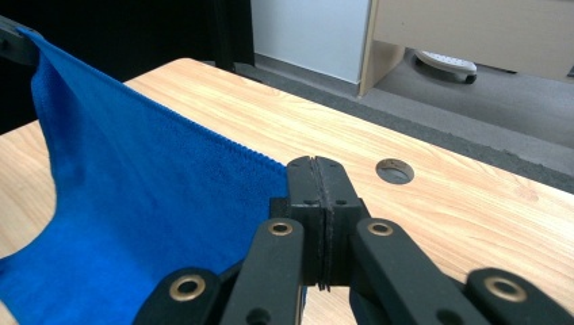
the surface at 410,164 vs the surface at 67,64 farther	the surface at 410,164
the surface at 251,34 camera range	157.0 centimetres
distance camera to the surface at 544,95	160.0 centimetres
